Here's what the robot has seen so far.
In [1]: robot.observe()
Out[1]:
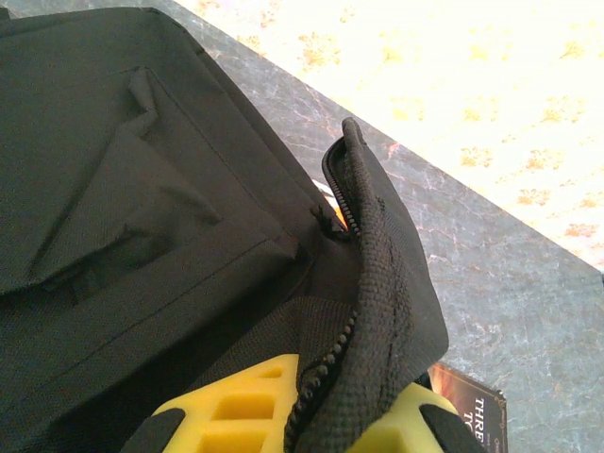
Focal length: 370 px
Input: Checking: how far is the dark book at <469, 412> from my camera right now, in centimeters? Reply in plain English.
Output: Its depth is about 42.3 centimeters.
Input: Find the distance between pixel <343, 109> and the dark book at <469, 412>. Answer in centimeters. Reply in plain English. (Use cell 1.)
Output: About 40.0 centimeters apart.
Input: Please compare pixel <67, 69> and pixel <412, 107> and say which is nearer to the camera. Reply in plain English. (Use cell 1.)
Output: Pretty sure it's pixel <67, 69>.
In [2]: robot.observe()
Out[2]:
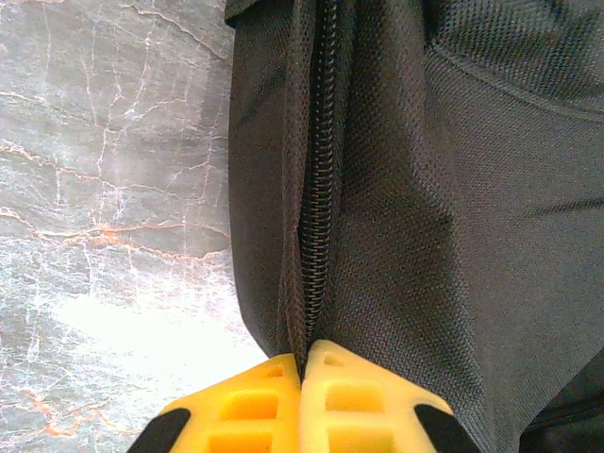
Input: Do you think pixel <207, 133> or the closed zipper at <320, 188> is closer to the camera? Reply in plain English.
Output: It looks like the closed zipper at <320, 188> is nearer.
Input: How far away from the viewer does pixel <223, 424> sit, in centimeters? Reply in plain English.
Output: 5.9 centimeters from the camera.
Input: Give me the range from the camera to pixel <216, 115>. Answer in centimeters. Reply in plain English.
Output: Around 17.6 centimeters.
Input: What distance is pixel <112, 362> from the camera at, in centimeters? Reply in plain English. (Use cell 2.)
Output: Depth: 18.3 centimeters.
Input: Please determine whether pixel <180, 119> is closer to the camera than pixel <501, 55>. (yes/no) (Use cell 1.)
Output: yes
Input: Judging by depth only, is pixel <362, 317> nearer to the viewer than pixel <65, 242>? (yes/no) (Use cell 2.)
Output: yes
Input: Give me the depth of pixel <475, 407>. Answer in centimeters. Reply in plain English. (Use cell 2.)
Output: Pixel <475, 407> sits about 11.7 centimeters away.
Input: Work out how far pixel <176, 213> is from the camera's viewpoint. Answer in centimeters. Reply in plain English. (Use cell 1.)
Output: About 22.1 centimeters from the camera.
